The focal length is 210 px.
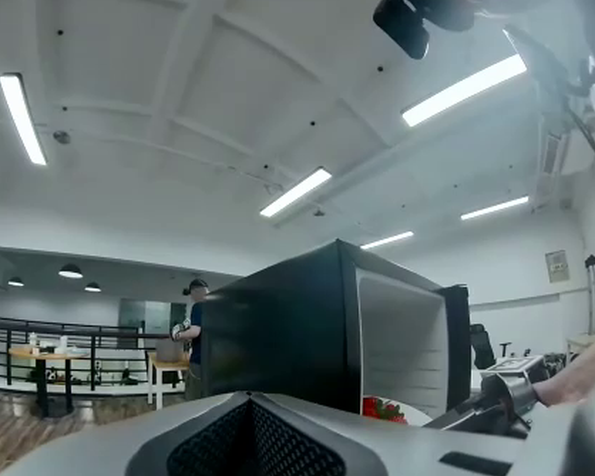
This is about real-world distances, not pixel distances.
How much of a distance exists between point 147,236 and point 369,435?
3.603 m

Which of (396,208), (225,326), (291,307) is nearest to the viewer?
(291,307)

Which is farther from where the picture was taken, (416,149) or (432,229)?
(432,229)

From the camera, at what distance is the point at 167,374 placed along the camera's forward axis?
2.499 metres

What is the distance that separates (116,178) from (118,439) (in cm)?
391.1

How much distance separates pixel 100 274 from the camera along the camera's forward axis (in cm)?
292.1

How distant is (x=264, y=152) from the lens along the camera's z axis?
320.3cm

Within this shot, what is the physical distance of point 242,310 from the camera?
281 mm

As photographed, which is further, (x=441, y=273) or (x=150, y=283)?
(x=441, y=273)

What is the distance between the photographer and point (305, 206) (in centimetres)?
424.7

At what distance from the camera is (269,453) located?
66 mm

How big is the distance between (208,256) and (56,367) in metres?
3.068

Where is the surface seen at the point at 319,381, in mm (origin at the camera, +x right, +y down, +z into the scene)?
(24, 119, 158)

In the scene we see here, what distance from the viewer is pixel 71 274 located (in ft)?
8.310

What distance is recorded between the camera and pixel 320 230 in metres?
5.017

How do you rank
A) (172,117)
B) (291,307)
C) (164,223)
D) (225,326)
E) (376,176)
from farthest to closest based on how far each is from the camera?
(376,176) → (164,223) → (172,117) → (225,326) → (291,307)

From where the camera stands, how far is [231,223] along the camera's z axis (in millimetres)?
3876

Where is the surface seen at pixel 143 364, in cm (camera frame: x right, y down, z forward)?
(-266.4, 216.3, 266.6)

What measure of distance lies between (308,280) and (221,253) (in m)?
3.677

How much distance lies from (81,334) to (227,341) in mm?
3640

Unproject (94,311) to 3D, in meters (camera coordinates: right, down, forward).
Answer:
(-3.641, 1.187, 2.621)

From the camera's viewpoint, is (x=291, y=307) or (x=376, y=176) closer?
(x=291, y=307)

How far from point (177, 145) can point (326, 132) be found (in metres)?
2.089
